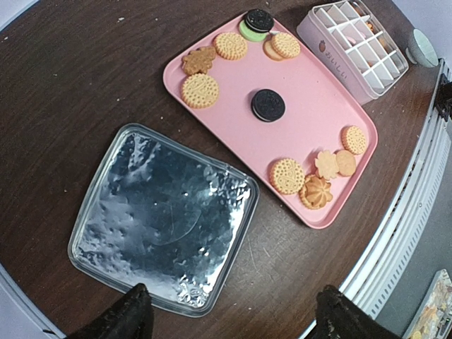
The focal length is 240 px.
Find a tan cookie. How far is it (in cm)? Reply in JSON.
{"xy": [200, 87], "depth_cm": 28.1}
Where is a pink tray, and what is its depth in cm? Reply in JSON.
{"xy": [320, 107], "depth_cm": 33.8}
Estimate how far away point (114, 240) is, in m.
0.244
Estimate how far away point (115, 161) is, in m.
0.255
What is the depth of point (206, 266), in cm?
26.8
